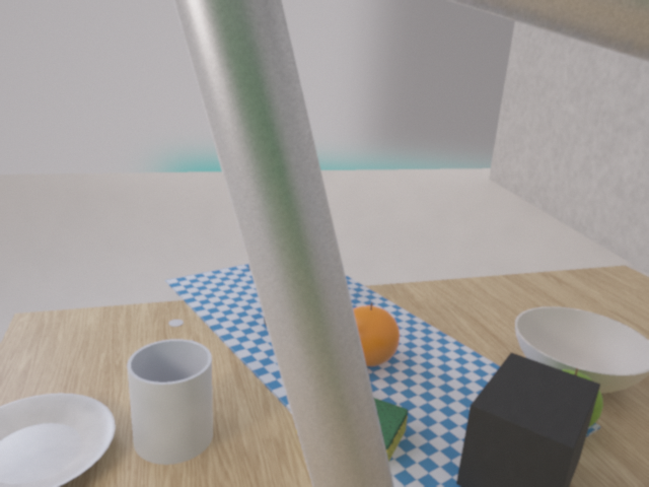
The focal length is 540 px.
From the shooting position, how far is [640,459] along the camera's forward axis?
57.5 cm

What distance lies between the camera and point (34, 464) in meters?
0.52

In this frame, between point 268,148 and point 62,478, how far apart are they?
0.43 meters

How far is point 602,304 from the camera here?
3.056 ft

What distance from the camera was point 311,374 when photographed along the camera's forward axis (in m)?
0.24

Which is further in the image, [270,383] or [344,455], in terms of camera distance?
[270,383]

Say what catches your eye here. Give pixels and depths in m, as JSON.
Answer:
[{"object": "bowl", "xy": [584, 345], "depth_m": 0.763}, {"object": "box", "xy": [526, 427], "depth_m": 0.464}, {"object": "mug", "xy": [172, 406], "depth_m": 0.508}]

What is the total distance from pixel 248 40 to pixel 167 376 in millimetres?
465

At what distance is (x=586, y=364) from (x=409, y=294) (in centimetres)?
29.4

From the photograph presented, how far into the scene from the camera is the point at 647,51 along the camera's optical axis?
0.18 metres

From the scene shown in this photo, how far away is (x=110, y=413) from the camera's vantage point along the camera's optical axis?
0.57 meters

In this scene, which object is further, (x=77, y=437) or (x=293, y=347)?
(x=77, y=437)

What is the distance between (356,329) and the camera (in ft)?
0.82

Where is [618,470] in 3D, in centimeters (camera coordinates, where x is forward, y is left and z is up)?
(55.8, -30.3, -23.4)

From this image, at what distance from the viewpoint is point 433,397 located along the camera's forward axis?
2.140 ft

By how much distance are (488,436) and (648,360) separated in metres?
0.33

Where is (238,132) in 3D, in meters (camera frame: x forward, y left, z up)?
(0.207, 0.033, 0.043)
